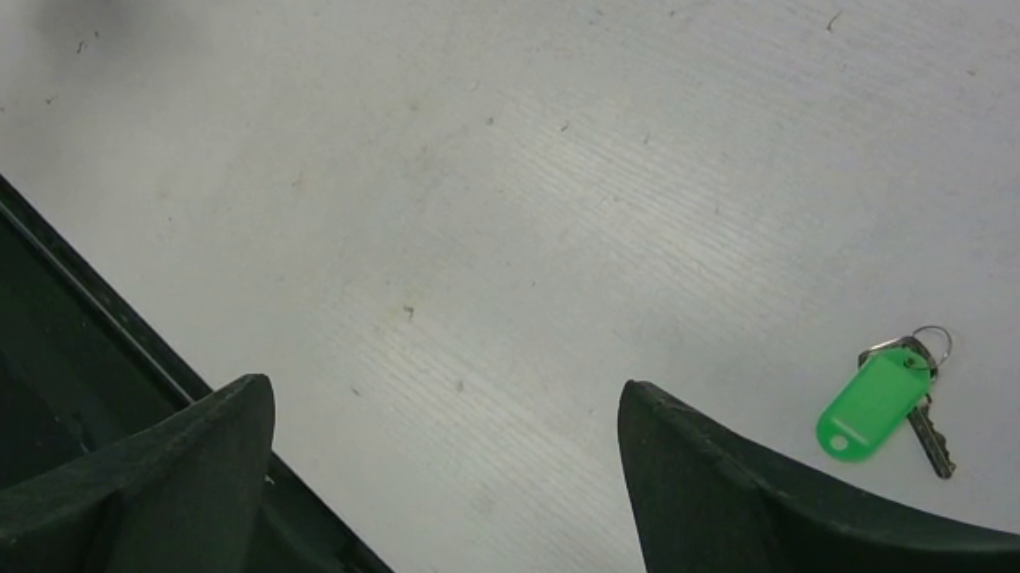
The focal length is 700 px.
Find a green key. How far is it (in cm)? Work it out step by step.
Position in the image: (892, 383)
Edge pixels: (827, 453), (917, 353)
Apparent span = sqrt((917 - 827)^2 + (453 - 353)^2) = 135 px
Real span ≈ 4.9 cm
Depth = focal length * real span / apparent span = 700 * 4.9 / 135 = 25.4 cm
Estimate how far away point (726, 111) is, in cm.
29.7
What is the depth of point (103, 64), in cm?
45.8
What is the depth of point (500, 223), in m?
0.333
